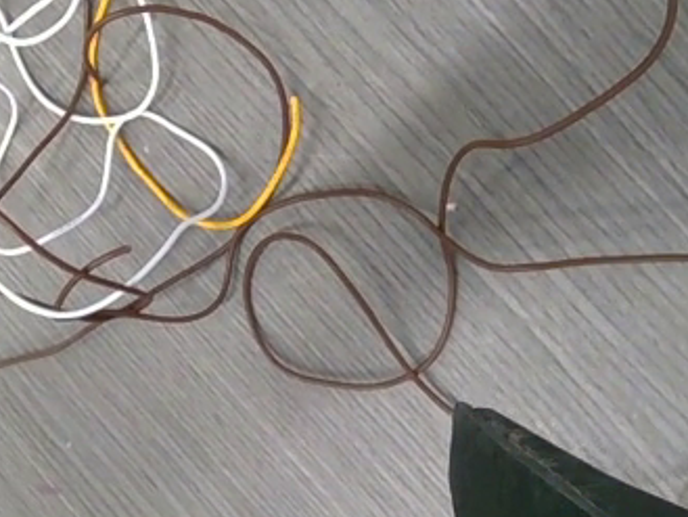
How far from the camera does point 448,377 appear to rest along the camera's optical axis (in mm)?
268

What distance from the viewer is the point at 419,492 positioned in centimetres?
27.9

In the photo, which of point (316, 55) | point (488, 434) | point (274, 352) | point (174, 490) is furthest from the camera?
point (174, 490)

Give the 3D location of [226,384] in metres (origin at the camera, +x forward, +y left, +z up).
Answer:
(0.287, 0.038, -0.040)

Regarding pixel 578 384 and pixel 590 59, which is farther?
pixel 578 384

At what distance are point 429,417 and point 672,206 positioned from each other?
88mm

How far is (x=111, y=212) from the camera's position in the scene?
0.927ft

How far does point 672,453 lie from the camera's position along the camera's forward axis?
0.845 ft

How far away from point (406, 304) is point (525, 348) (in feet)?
0.115

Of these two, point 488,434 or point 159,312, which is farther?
point 159,312

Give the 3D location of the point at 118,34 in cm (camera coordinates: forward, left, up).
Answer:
(26.7, 6.8, 6.7)

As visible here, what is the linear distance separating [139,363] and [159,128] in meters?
0.078

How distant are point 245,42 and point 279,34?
0.42 inches

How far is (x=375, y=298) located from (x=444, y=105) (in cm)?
5.8

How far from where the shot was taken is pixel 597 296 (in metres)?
0.252

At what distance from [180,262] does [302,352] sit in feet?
0.155

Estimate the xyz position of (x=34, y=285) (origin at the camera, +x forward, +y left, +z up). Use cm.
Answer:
(29.7, 10.5, -0.9)

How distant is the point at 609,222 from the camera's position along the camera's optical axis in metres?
0.247

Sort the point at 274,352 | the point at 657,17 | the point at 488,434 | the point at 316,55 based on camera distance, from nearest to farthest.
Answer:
1. the point at 488,434
2. the point at 657,17
3. the point at 316,55
4. the point at 274,352

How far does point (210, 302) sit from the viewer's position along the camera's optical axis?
281 mm

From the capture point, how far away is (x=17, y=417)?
31.2cm

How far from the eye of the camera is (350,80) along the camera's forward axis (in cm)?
25.4
